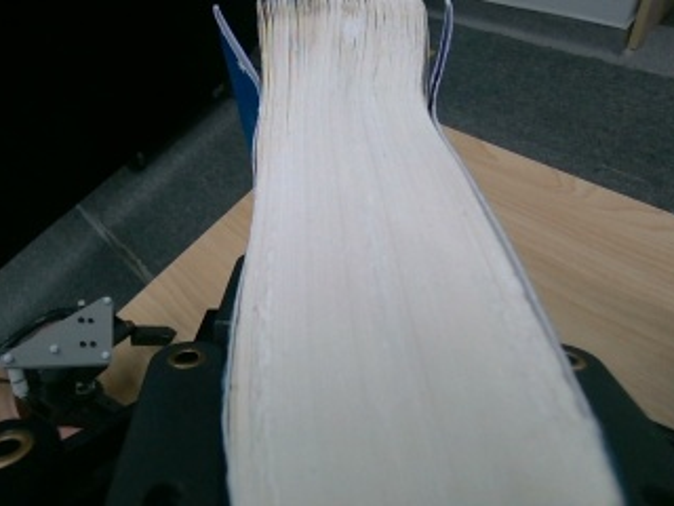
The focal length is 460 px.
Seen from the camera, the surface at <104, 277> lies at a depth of 137 centimetres.
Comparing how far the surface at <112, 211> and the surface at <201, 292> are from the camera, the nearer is the surface at <201, 292>.
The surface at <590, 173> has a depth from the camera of 117 centimetres.
